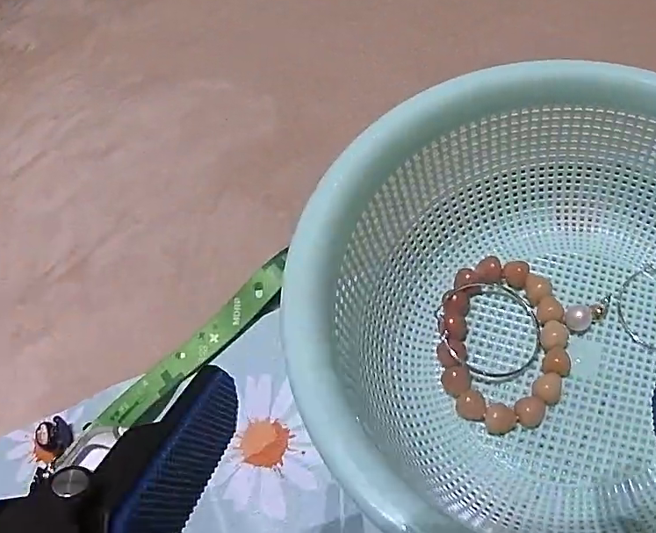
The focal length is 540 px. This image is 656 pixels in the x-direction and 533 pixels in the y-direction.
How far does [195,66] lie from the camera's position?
0.411 m

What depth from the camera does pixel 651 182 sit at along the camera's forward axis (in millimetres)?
217

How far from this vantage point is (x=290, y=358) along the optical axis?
154 mm

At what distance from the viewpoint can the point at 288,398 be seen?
0.757 feet

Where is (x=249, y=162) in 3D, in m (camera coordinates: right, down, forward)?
(-0.049, -0.062, 0.324)

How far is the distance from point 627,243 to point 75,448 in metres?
0.281

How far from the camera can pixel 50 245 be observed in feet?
1.106

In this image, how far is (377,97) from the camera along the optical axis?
0.332 m

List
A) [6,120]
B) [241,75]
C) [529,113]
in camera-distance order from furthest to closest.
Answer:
[6,120] > [241,75] > [529,113]

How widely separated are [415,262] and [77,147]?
30.3 centimetres

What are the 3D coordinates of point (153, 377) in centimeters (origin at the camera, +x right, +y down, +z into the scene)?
(-8.6, 5.3, 25.0)

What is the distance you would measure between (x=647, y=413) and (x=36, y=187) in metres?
0.427

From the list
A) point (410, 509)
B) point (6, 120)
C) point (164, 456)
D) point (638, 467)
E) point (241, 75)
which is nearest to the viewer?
point (164, 456)

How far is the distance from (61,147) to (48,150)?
0.052 feet

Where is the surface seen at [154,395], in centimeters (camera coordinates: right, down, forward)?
(-8.4, 6.1, 24.4)

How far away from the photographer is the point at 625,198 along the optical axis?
0.230 meters

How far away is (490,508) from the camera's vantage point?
181 mm

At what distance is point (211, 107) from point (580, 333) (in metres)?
0.285

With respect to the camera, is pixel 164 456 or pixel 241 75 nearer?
pixel 164 456

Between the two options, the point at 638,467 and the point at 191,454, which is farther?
the point at 638,467

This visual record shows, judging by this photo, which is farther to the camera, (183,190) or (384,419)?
(183,190)

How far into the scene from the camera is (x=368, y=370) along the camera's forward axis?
0.634ft

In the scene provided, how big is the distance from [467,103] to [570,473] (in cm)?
15.4
